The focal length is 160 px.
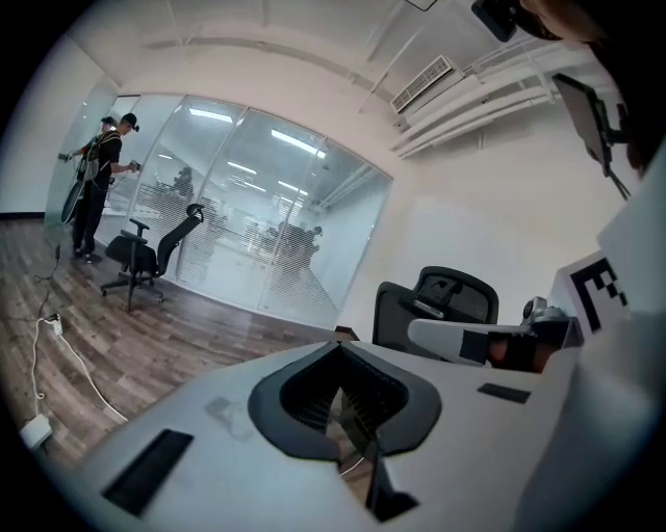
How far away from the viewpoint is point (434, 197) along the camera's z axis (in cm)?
159.3

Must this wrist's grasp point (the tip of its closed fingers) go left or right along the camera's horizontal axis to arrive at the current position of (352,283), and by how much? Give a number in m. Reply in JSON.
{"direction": "right", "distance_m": 0.220}

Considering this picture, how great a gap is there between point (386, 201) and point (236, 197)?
6.127 ft

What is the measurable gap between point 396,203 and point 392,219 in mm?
253

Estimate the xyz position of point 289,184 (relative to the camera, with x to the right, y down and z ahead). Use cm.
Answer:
(-52.0, -93.0, 164.9)

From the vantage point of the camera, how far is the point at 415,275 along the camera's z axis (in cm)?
159.7

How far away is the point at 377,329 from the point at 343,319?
1582 millimetres

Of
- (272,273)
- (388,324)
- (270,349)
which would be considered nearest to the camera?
(388,324)

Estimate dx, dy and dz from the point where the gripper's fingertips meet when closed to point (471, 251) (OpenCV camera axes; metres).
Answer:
(1.167, -0.168, 0.990)

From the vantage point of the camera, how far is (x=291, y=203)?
1.70m

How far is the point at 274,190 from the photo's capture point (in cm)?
161.3

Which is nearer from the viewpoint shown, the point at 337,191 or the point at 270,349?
the point at 270,349

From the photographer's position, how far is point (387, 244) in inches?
83.14

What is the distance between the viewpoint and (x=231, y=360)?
944 mm

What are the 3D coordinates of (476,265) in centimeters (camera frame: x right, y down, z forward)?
(116.2, 0.2, 104.3)

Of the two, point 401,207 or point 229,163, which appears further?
point 401,207

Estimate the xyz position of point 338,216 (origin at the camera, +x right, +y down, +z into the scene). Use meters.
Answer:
(0.043, -0.603, 1.891)

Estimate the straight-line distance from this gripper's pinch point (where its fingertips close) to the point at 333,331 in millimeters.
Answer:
2176

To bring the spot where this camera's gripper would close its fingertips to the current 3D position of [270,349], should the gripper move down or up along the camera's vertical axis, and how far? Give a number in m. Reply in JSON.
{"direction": "down", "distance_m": 0.710}

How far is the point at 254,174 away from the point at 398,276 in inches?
81.33

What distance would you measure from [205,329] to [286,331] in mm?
838

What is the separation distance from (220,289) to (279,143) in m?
1.86

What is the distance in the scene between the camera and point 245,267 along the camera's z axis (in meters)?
1.67

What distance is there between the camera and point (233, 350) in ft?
3.42

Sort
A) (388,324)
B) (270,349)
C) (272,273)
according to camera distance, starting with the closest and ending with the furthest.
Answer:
1. (388,324)
2. (270,349)
3. (272,273)

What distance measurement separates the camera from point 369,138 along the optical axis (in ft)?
5.80
